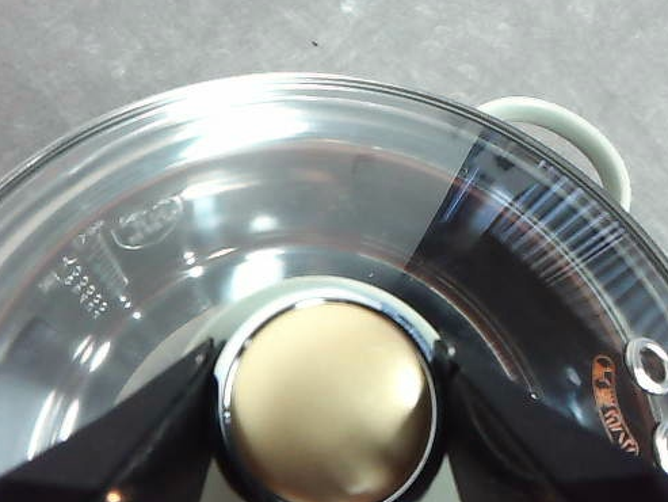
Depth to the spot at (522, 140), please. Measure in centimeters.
21.7 centimeters

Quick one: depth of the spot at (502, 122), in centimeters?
22.1 centimeters

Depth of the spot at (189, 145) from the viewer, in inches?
8.4 inches

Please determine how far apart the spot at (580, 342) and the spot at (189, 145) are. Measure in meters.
0.149 meters

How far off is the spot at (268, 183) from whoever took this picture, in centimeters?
22.5 centimeters

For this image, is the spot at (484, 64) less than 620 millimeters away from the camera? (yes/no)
Yes

